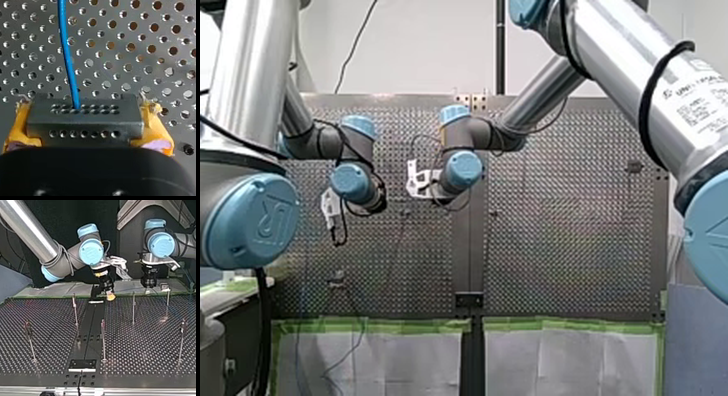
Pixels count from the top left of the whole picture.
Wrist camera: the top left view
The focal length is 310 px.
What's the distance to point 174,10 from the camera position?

30.9 centimetres.

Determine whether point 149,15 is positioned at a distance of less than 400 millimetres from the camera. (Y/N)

Y.

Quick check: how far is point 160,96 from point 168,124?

3.0 centimetres.

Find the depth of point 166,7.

31.0 centimetres.

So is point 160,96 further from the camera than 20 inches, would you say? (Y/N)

N.

